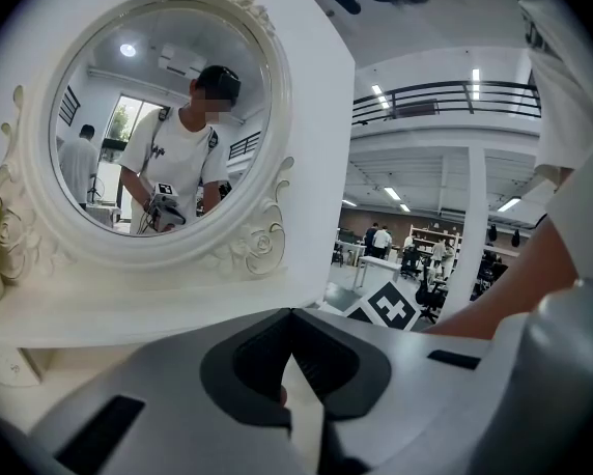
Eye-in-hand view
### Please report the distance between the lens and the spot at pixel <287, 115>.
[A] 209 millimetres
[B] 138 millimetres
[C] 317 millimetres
[C]

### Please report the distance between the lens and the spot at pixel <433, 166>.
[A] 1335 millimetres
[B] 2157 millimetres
[B]

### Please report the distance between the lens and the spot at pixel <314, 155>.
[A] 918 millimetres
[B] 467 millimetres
[B]

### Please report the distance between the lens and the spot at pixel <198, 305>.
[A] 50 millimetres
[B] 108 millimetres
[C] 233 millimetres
[C]

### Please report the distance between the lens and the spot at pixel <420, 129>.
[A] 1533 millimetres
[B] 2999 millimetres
[A]

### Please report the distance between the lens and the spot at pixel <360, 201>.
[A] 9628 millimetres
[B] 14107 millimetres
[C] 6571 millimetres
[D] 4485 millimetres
[D]

